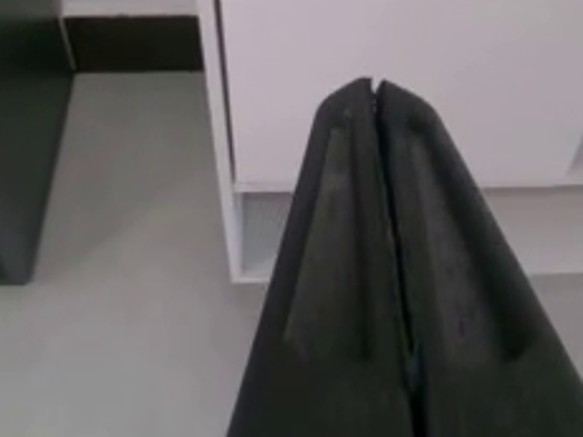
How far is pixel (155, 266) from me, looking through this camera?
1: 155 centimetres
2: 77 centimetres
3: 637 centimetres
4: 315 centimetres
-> 2: 77 centimetres
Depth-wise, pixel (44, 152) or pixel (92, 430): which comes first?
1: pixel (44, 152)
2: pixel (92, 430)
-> 2: pixel (92, 430)
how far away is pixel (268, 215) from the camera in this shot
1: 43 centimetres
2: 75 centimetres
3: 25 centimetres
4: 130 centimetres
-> 2: 75 centimetres
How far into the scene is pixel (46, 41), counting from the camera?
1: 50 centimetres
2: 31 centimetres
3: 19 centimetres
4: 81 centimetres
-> 4: 81 centimetres
